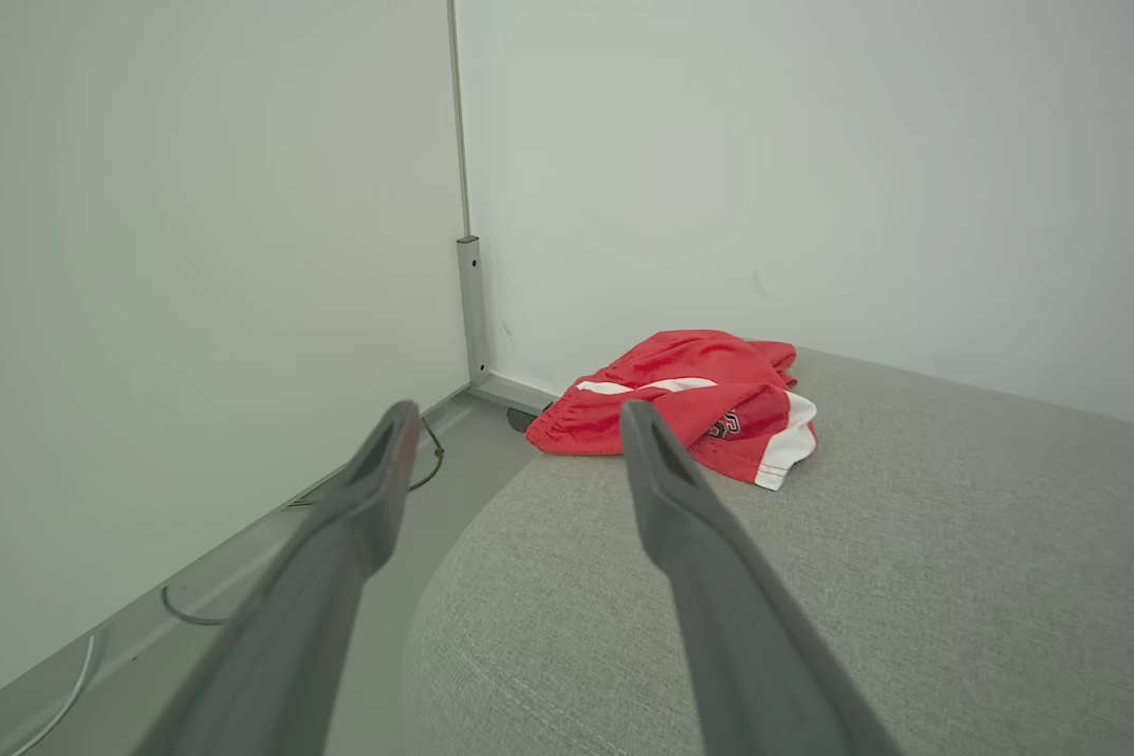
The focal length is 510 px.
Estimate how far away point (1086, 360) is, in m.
0.525
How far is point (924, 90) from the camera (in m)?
0.524
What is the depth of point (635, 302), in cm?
81.7
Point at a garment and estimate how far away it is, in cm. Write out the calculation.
Location: (683, 405)
Edge pixels: (574, 382), (812, 421)
Span in pixels = √((812 − 574)² + (421 − 382)²) = 241 px
Actual span ≈ 19.1 cm
Distance from the camera = focal length × actual span / span in pixels = 510 × 19.1 / 241 = 40.4 cm
